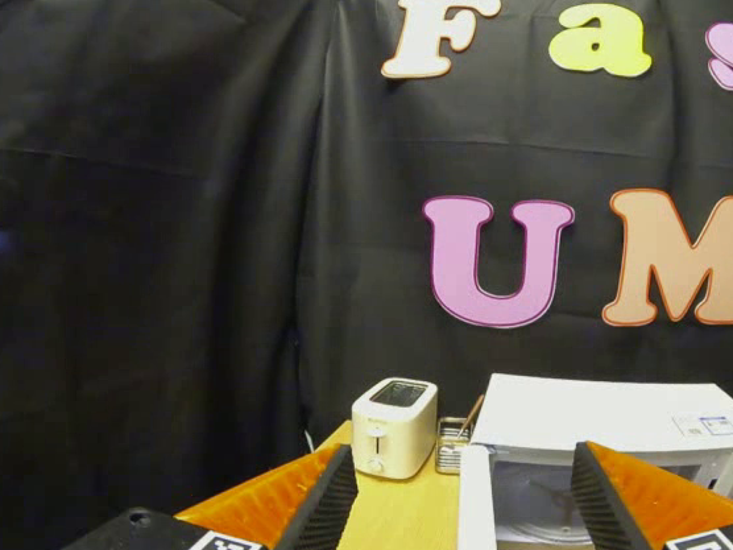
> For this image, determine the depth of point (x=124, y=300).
About 24.2 inches.
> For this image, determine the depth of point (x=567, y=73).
About 29.3 inches.
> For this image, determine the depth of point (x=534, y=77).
About 30.6 inches.
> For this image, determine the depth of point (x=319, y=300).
About 39.3 inches.
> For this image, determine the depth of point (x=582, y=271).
About 30.1 inches.
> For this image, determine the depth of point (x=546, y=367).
About 32.1 inches.
